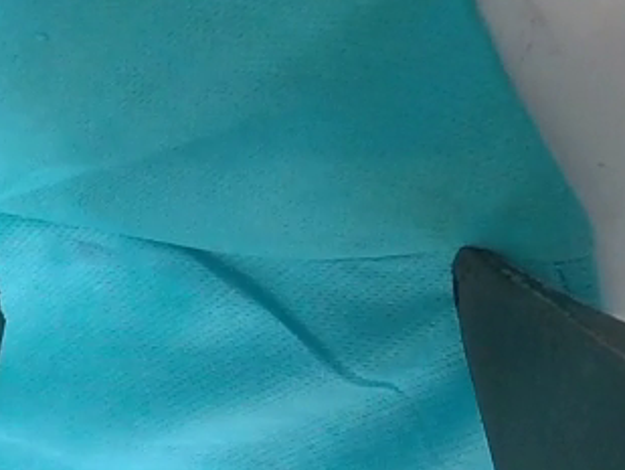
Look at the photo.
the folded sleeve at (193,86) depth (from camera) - 0.15 m.
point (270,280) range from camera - 0.17 m.
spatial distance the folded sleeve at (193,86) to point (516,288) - 0.07 m.
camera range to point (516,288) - 0.12 m.
